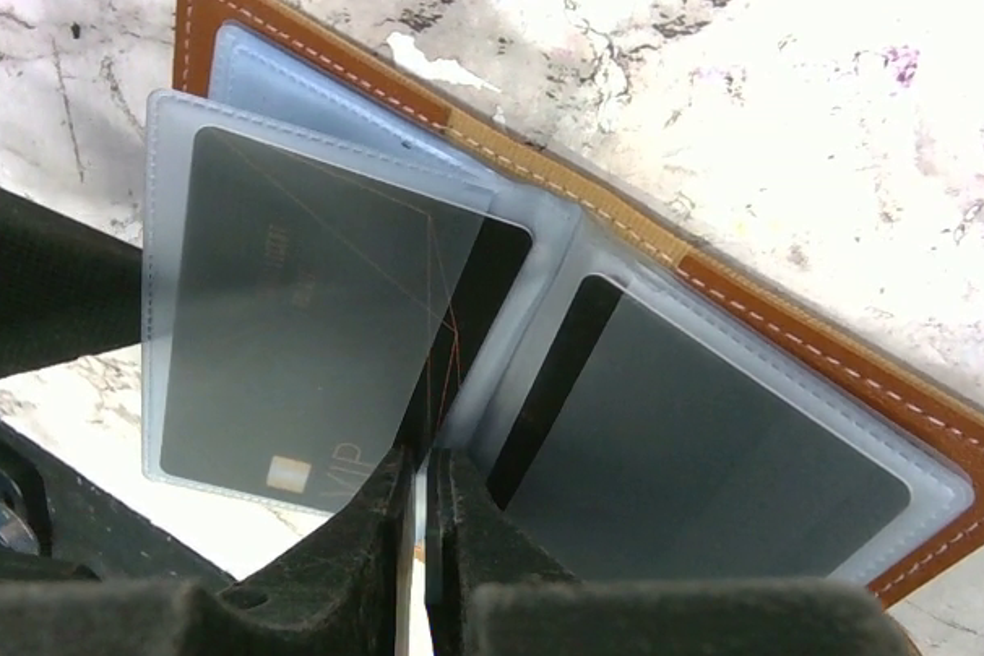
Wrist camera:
Looking at the image, is the card holder at (947, 476) situated on the gripper's left or right? Reply in plain English.
Answer: Right.
